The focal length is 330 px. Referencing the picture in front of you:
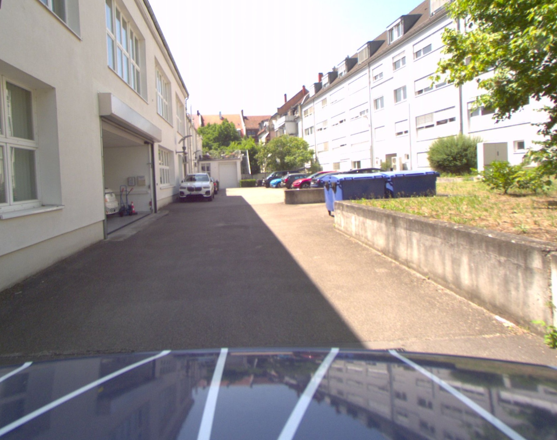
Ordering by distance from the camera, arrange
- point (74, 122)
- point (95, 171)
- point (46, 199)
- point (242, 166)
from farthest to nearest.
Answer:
point (242, 166)
point (95, 171)
point (74, 122)
point (46, 199)

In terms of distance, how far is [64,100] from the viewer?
5.71 metres

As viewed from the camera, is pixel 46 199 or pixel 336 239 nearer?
pixel 46 199

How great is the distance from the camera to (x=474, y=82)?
6330 millimetres

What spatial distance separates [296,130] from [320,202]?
45.1 meters

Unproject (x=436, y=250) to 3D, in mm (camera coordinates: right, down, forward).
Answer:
(1888, 348, 4530)

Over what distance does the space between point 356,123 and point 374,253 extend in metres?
35.5

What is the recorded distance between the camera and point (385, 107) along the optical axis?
33308 mm

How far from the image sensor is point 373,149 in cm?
3624

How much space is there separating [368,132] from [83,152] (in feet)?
112

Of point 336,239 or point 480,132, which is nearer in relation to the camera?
point 336,239

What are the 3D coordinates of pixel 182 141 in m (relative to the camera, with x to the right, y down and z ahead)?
(-7.25, -5.78, 22.82)

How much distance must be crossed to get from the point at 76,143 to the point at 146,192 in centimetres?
765

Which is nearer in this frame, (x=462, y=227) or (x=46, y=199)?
(x=462, y=227)

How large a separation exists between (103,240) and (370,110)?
33.7 meters

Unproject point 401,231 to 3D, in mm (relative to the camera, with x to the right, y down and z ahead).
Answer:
(1757, 147, 5319)

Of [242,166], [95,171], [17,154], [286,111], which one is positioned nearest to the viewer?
[17,154]

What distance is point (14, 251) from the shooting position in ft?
14.3

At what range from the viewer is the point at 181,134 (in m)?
24.4

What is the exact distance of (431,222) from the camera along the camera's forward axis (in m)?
5.71

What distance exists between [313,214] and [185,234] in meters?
5.31

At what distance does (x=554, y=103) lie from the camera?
248 inches

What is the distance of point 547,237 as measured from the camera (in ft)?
14.7
